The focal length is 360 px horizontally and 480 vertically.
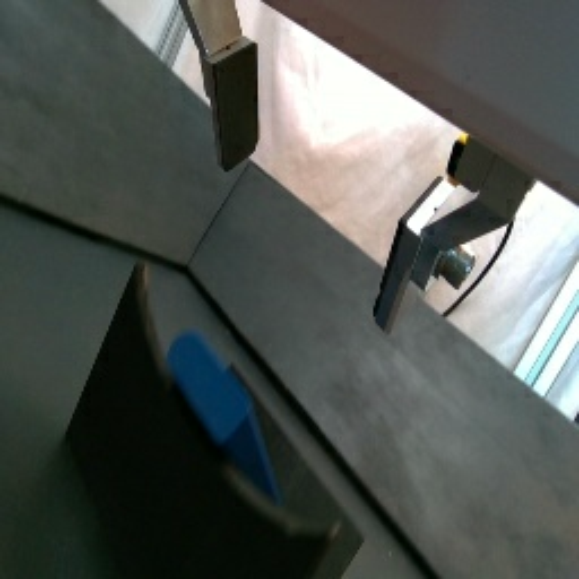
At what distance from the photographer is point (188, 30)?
2.956ft

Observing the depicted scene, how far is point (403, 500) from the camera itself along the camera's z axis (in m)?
0.31

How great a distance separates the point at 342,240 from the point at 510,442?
266 millimetres

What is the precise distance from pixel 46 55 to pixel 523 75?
1.343ft

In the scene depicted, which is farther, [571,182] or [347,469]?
[347,469]

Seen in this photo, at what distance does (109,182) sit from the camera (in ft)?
1.24

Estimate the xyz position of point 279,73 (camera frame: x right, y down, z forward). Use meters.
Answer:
(-0.007, -0.331, 0.713)

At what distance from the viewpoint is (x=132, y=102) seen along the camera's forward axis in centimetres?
41.6

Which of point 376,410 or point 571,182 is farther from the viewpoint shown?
point 376,410

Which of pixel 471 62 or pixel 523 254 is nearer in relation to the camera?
pixel 471 62

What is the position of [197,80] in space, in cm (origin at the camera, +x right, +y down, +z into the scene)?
(-20.9, -39.0, 86.5)

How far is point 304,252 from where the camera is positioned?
48.4 centimetres

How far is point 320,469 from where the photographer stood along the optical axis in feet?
1.01

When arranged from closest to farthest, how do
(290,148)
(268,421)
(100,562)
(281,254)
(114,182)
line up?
(100,562) → (268,421) → (114,182) → (281,254) → (290,148)

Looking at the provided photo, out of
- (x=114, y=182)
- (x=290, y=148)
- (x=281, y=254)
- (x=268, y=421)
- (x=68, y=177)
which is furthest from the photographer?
(x=290, y=148)

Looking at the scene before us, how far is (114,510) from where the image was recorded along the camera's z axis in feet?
0.49

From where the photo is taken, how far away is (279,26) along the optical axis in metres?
0.73

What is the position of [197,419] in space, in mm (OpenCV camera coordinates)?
(-33, 37, 136)

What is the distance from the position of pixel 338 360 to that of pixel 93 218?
0.913 feet

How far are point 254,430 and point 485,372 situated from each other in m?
0.34

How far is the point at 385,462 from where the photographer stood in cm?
32.7

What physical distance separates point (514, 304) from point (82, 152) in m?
0.55

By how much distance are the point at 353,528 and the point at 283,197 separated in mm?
417
